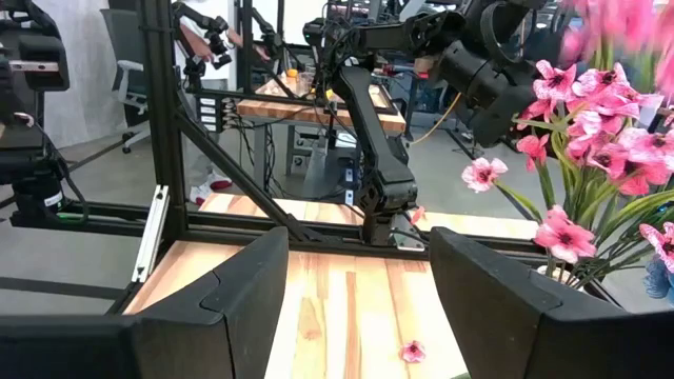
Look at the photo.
Prompt: Give the horizontal offset in the image from the fingertips to the pink blossom at pixel x=530, y=145. Answer in cm.
Response: right by 15.2

